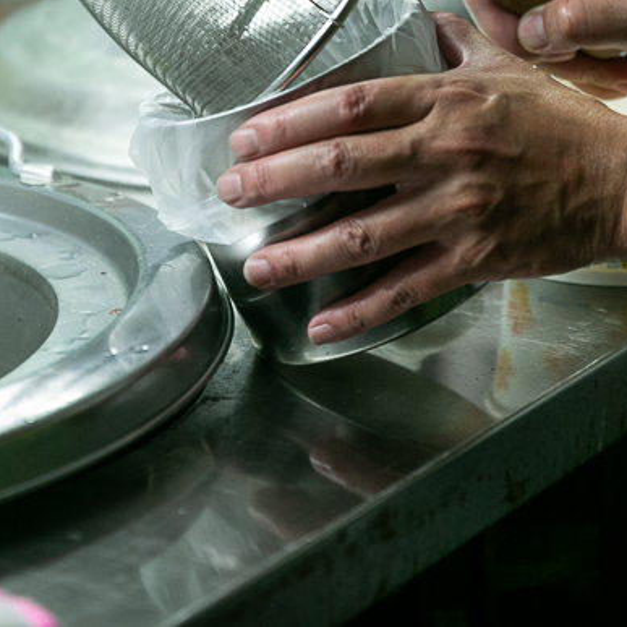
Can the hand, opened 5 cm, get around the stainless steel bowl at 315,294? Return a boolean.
False

